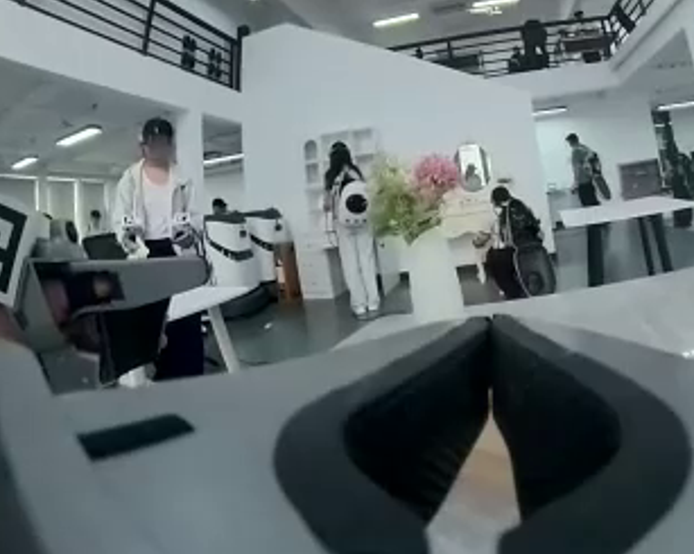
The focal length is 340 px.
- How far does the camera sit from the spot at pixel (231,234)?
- It's 11.8 ft away.
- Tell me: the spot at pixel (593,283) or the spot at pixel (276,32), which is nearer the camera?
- The spot at pixel (593,283).
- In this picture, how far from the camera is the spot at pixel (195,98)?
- 12.4 ft.
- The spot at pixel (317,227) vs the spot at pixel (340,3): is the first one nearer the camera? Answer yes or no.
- yes
